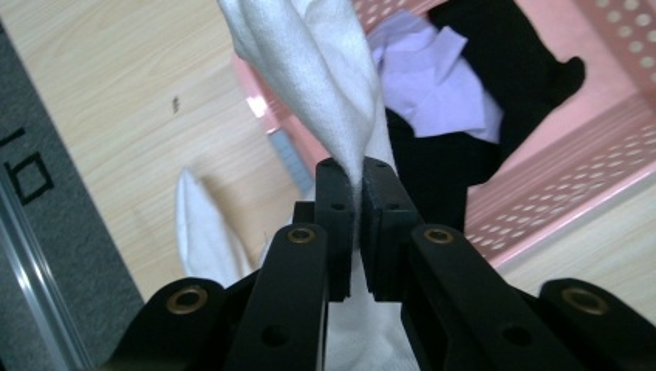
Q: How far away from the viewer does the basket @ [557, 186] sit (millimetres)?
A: 257 millimetres
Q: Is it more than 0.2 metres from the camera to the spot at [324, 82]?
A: Nope
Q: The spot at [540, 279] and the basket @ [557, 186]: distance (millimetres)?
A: 83 millimetres
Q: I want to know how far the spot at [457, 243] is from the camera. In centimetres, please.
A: 7.5 centimetres
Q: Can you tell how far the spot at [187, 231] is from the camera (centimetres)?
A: 27.4 centimetres
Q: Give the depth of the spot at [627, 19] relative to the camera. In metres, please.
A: 0.264 metres
